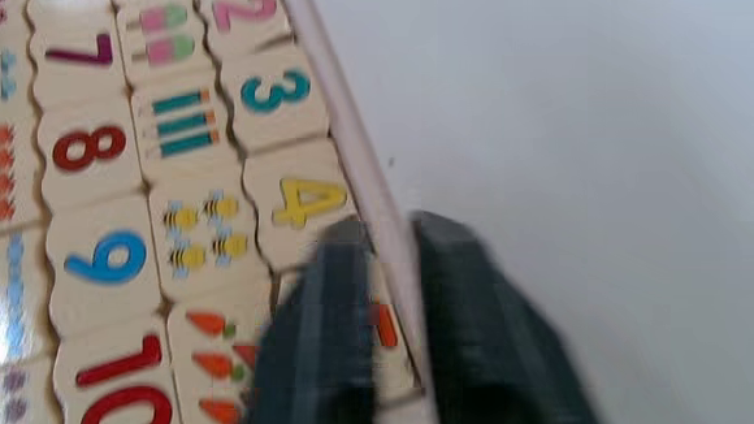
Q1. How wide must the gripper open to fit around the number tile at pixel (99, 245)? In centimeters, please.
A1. 2.6 centimeters.

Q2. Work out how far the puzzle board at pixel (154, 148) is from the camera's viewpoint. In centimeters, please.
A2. 14.7 centimeters.

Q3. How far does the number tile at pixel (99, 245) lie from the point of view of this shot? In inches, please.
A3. 5.3 inches.

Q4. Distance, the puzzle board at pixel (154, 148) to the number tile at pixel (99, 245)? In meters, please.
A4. 0.031 meters.

